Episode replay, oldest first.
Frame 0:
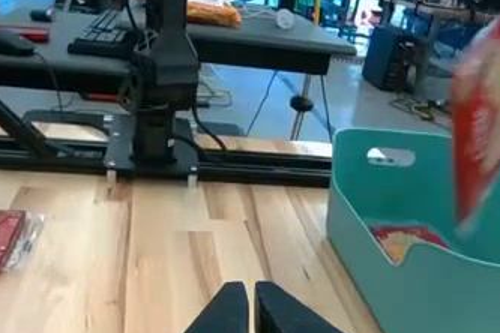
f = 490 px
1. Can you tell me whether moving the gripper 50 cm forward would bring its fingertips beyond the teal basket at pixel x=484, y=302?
yes
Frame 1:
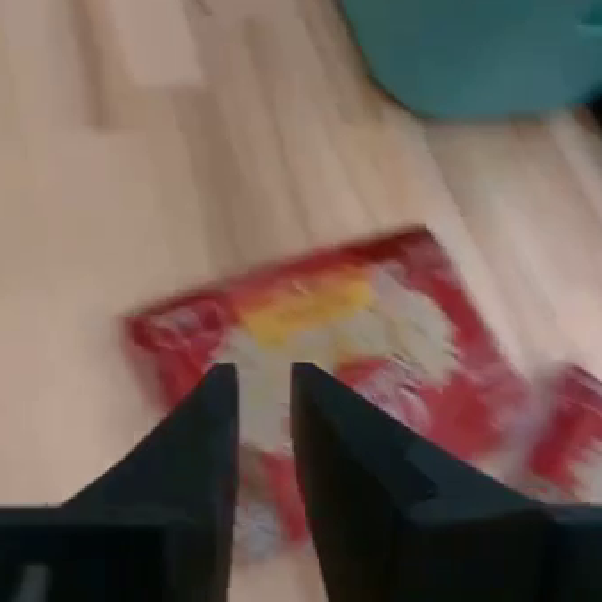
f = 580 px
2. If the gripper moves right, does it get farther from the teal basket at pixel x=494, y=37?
no
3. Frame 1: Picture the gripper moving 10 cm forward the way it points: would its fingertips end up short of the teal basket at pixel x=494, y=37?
yes
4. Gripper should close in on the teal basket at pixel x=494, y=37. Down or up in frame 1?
up
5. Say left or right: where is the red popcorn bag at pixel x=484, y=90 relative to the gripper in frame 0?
right
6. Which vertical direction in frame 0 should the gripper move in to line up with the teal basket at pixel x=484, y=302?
down
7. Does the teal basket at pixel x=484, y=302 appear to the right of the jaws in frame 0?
yes
